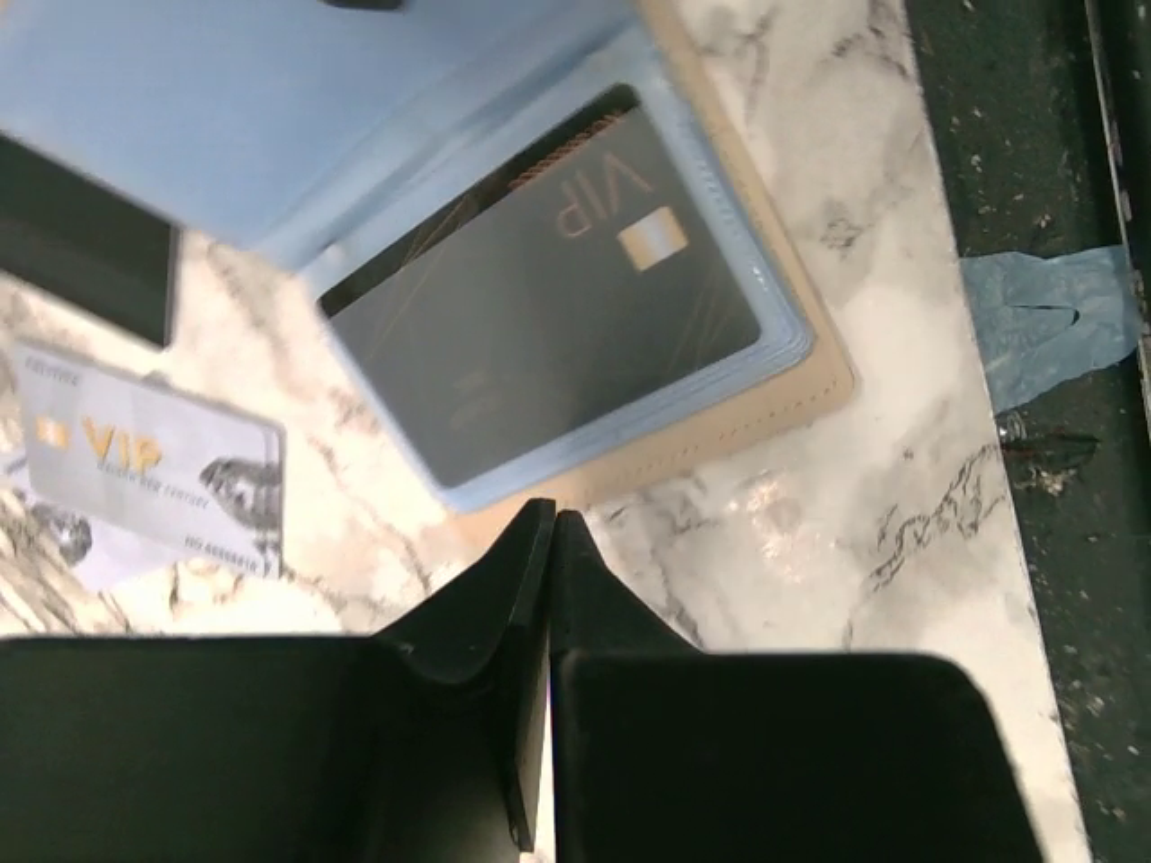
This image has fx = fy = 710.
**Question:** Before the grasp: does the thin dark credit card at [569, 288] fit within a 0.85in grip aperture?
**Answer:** no

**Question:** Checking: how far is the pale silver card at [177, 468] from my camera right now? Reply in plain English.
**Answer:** Looks like 8.1in.

